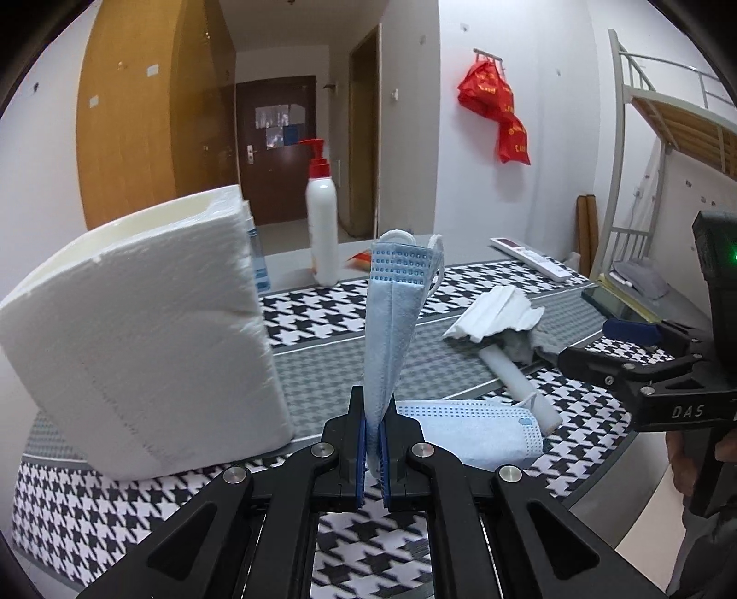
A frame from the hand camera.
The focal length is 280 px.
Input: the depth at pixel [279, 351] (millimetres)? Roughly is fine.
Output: 274 millimetres
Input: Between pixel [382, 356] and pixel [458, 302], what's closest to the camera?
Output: Pixel [382, 356]
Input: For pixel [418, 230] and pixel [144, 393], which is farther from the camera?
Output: Pixel [418, 230]
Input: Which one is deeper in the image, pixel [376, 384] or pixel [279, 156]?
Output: Pixel [279, 156]
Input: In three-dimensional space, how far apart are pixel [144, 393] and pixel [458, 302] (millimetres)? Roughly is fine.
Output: 340 millimetres
